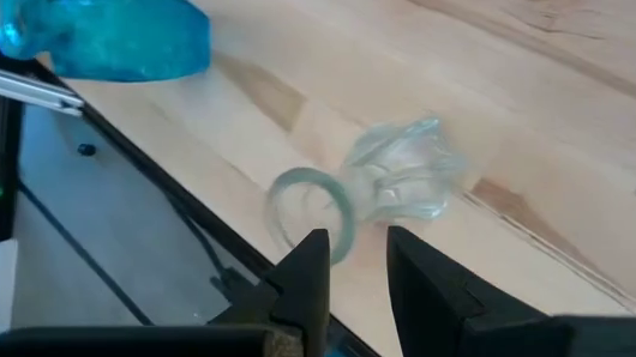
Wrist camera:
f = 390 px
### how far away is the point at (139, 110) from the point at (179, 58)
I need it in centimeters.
Approximately 12.0 cm.

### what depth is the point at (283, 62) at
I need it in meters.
Its depth is about 0.279 m.

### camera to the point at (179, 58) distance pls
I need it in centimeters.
Roughly 27.6 cm.

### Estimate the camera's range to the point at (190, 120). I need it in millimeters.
The depth is 339 mm.

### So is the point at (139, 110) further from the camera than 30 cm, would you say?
Yes.

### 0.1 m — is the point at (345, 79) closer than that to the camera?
No.

